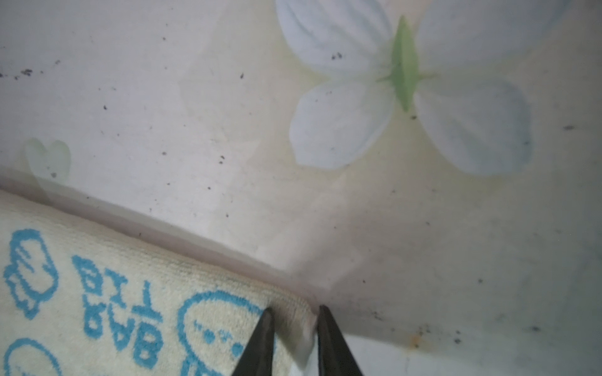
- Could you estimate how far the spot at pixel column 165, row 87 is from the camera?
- 10 centimeters
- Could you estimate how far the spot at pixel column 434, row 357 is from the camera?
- 9 centimeters
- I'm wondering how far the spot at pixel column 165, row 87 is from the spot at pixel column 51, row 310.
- 14 centimeters
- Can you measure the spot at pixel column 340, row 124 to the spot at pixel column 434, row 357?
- 10 centimeters
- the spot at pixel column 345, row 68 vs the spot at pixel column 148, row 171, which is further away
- the spot at pixel column 148, row 171
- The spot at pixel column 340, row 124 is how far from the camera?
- 9 centimeters
